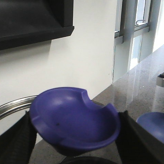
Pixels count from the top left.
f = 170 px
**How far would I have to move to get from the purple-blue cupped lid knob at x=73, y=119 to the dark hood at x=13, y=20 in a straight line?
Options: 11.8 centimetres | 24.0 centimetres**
24.0 centimetres

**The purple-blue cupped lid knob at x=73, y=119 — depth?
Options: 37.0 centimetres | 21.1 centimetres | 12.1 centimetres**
12.1 centimetres

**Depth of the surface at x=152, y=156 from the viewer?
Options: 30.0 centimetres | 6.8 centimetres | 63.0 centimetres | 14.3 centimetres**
6.8 centimetres

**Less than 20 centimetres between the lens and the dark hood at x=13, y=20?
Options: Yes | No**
No

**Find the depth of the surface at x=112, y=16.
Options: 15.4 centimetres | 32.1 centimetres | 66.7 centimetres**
66.7 centimetres

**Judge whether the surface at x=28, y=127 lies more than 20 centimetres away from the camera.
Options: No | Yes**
No

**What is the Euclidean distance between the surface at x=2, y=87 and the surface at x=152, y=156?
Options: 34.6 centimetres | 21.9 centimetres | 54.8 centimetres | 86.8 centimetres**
34.6 centimetres

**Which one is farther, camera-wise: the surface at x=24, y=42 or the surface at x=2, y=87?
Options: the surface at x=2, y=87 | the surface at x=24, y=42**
the surface at x=2, y=87

